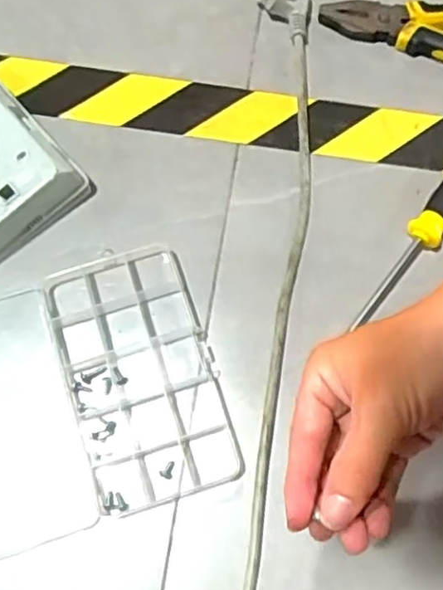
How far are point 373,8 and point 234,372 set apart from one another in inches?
12.28

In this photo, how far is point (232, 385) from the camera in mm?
432

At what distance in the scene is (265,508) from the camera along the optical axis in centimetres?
40.9

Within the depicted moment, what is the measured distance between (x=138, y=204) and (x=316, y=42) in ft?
0.656

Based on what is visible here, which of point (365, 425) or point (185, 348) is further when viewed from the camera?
point (185, 348)

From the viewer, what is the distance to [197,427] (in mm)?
416

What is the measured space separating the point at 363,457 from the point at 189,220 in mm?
248

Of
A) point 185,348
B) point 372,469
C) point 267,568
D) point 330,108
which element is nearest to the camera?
point 372,469

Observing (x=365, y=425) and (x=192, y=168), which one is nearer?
(x=365, y=425)

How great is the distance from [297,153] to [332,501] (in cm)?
28.6

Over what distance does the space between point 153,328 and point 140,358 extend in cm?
2.3

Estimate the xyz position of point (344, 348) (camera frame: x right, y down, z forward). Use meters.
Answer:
(0.059, 0.025, 0.296)

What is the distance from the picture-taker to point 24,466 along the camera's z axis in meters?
0.418

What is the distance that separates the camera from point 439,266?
1.503ft

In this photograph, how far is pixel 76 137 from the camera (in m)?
0.492

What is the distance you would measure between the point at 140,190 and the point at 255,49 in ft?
0.511

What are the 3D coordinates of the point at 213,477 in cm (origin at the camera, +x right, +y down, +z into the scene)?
(-0.5, 12.1, 41.0)

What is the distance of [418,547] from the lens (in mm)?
402

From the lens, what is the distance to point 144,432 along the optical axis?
0.423 meters

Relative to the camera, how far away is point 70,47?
511 mm

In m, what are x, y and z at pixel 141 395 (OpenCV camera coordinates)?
(-0.055, 0.070, 0.431)

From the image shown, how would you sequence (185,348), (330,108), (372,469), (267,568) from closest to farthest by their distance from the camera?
(372,469), (267,568), (185,348), (330,108)
